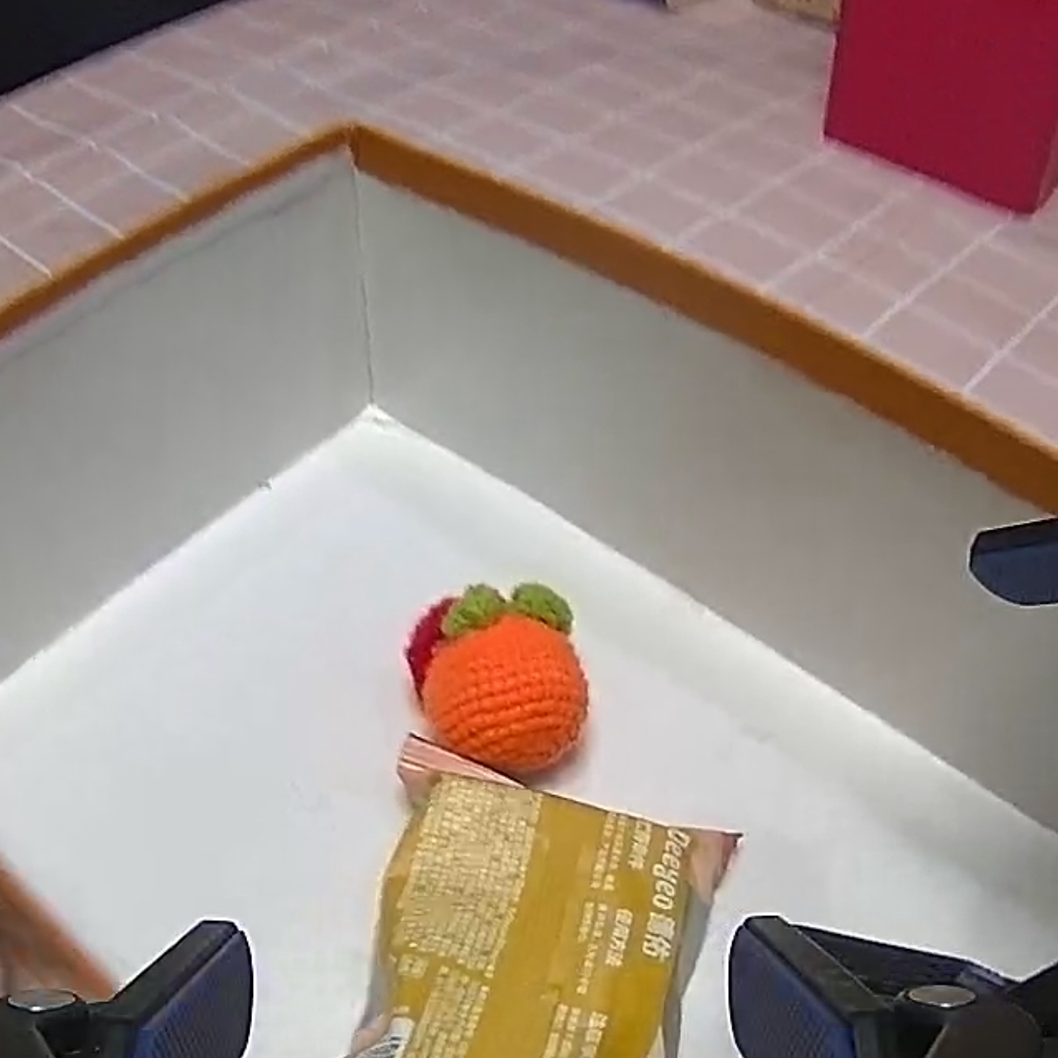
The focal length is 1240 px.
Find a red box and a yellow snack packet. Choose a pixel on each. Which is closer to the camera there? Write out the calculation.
Red box: pixel (966, 52), depth ≈ 49.2 cm
Yellow snack packet: pixel (543, 1004), depth ≈ 26.9 cm
Depths: 26.9 < 49.2
Closer to the camera: yellow snack packet
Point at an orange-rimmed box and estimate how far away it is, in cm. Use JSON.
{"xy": [750, 325], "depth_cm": 29.4}
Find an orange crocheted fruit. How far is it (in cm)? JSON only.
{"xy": [505, 684], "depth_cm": 31.5}
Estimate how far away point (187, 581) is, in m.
0.38
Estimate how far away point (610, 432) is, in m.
0.35
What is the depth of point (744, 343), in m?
0.30
